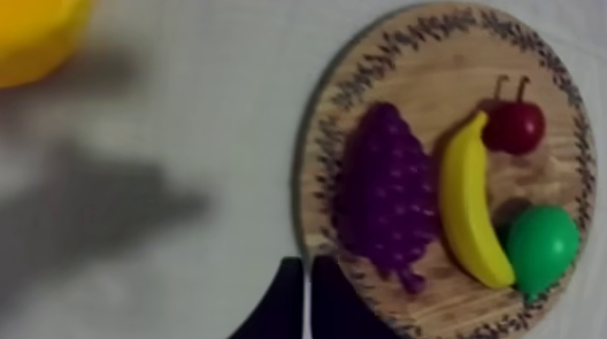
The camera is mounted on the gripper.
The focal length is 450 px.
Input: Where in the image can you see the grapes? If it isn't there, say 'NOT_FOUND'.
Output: (385, 194)
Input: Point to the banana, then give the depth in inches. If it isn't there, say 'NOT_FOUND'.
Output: (468, 200), 12.9in
